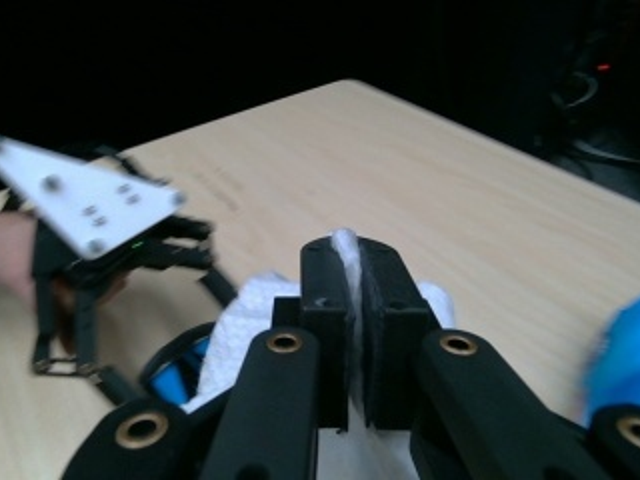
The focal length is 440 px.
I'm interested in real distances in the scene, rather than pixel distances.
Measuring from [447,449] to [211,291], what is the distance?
0.861 ft

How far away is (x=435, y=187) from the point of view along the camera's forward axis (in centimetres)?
48.9

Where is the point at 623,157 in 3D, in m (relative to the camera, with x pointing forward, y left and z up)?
(1.585, -1.077, 0.296)

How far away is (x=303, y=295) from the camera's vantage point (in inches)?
3.03

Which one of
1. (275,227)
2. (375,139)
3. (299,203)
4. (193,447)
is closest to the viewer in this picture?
(193,447)

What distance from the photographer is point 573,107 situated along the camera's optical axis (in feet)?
5.301

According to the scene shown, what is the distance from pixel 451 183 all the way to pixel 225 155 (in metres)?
0.274

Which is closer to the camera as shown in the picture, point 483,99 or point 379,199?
point 379,199

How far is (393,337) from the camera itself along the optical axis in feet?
0.241

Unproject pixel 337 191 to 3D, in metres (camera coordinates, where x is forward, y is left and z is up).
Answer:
(0.482, -0.018, 0.054)

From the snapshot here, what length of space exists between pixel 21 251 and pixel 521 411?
289 mm

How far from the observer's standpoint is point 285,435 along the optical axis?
0.050m

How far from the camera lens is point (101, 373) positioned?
24.7cm

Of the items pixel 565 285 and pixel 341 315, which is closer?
pixel 341 315

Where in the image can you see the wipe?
(249, 307)

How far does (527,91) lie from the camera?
4.709 feet

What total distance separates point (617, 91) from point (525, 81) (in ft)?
1.313

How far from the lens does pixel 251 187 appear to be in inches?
19.21
